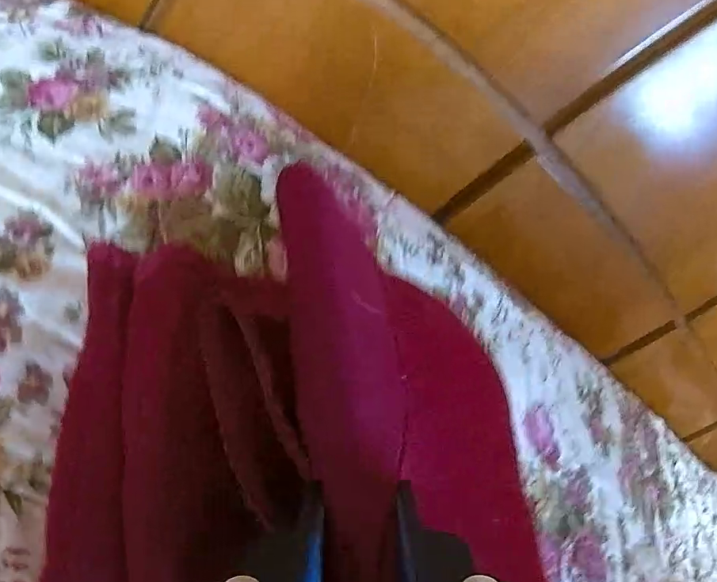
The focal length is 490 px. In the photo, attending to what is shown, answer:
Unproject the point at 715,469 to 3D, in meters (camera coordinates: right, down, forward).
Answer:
(0.901, 0.401, 0.920)

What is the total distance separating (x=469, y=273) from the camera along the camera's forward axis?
0.448 m

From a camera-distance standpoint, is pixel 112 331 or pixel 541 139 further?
pixel 541 139

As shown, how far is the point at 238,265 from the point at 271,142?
130 mm

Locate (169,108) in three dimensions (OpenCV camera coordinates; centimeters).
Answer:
(-12.7, -13.0, 30.3)

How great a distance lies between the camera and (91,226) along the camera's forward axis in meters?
0.223

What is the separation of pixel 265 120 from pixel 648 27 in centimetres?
37.2

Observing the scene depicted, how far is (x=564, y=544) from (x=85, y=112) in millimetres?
462

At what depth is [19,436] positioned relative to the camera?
14.8 cm

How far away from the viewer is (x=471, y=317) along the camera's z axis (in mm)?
405

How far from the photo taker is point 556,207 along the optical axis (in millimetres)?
518

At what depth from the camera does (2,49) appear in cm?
23.3

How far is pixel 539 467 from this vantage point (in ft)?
1.196

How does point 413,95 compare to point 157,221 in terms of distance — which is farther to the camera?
point 413,95

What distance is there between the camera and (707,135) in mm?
423

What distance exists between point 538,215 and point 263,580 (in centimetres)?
52.5

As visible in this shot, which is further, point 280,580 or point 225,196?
point 225,196
